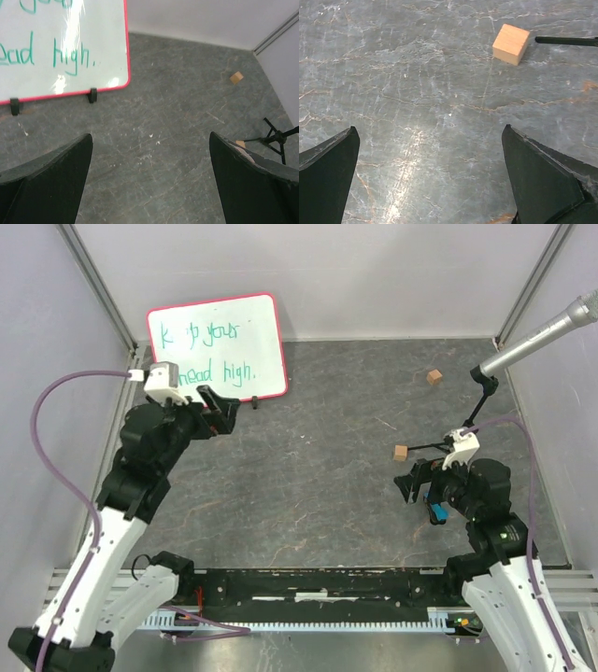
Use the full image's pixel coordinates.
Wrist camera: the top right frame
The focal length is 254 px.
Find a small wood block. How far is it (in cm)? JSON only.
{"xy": [511, 43], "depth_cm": 26.6}
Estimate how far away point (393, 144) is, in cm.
31.1
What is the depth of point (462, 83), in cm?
30.3
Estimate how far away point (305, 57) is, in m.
0.383
